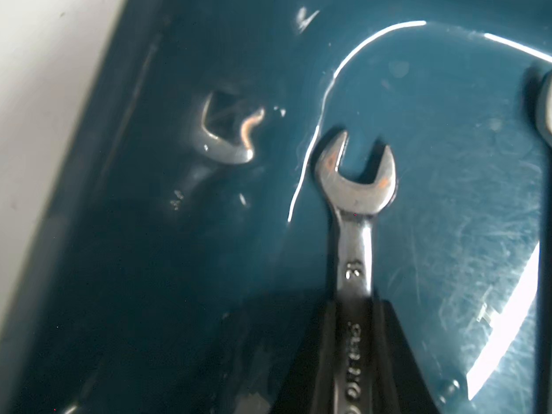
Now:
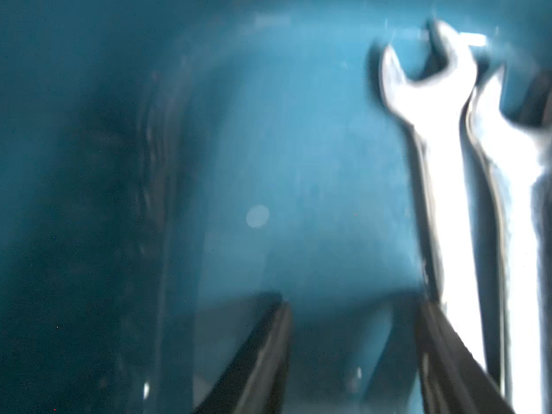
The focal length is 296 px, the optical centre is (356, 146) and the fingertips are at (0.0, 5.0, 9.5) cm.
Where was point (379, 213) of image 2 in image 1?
[508, 231]
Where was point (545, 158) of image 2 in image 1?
out of view
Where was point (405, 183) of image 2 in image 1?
[541, 207]
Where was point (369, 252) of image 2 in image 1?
[490, 268]
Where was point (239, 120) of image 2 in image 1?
[389, 104]
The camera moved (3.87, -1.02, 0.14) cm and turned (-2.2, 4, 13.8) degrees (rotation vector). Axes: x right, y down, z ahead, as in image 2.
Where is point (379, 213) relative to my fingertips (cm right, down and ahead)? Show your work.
Match in image 1: (508, 231)
Lens distortion: small
Corrected for the turn = (508, 231) rotated by (2.2, -4, -13.8) degrees = (496, 182)
Shift in x = 496 − 379 = 117 px
Pixels from centre = 496 − 356 = 140 px
Depth = (focal length × move right − pixels from centre × move ahead) ÷ shift = (296 × 3.87 − 140 × 0.14) ÷ 117 = (1145.52 − 19.6) ÷ 117 = 1125.92 ÷ 117 = 9.6 cm
Right of the camera = (x − centre x) × depth ÷ focal length = (379 − 356) × 9.6 ÷ 296 = 0.7 cm
Down from the camera = (y − centre y) × depth ÷ focal length = (213 − 146) × 9.6 ÷ 296 = 2.2 cm
From the fingertips = (right, down, depth) − fingertips = (0.7, 2.2, 9.6) − (0.0, 5.0, 9.5) = (0.7, -2.8, 0.1) cm
Would closing now pinch that exact spot? no
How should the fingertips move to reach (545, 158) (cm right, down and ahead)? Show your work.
Match in image 1: out of view, so can't triangulate
Estimated depth ≈ 9.5 cm
Right of the camera = (x − centre x) × depth ÷ focal length = (545 − 356) × 9.5 ÷ 296 = 6.1 cm
Down from the camera = (y − centre y) × depth ÷ focal length = (158 − 146) × 9.5 ÷ 296 = 0.4 cm
From the fingertips = (right, down, depth) − fingertips = (6.1, 0.4, 9.5) − (0.0, 5.0, 9.5) = (6.1, -4.6, 0.0) cm
Would closing now pinch that exact spot? no
